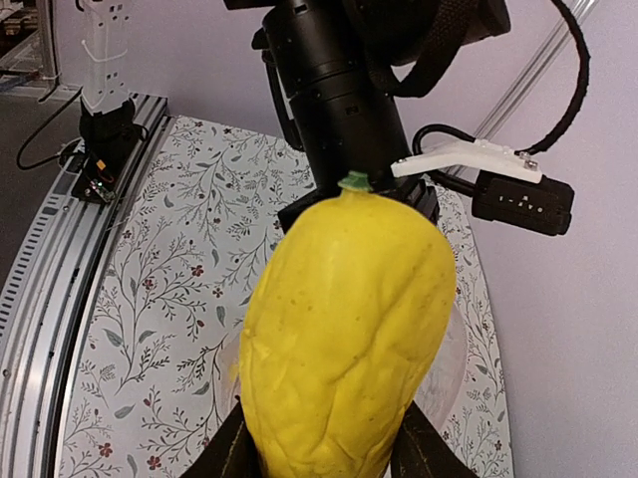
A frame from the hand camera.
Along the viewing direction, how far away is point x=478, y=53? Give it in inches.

approx. 23.0 inches

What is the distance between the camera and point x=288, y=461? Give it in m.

approx. 0.065 metres

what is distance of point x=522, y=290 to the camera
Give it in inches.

approx. 22.5 inches

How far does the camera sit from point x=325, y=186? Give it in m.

approx. 0.176 metres

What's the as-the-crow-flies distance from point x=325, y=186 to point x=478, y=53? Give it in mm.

approx. 631 millimetres

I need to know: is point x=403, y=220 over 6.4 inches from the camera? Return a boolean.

false

